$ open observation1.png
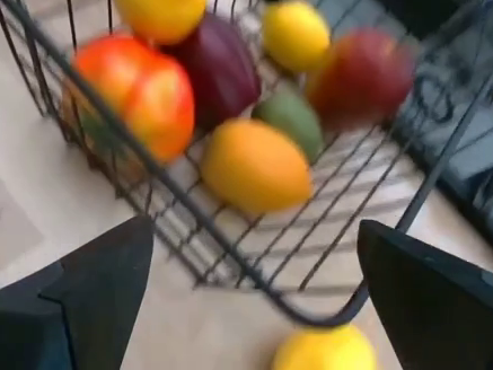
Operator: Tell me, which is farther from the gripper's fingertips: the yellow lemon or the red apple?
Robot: The red apple.
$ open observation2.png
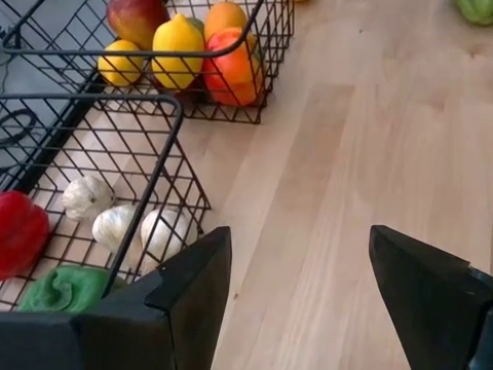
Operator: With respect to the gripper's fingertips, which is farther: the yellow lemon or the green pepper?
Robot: The yellow lemon.
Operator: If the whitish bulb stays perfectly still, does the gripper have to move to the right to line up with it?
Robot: No.
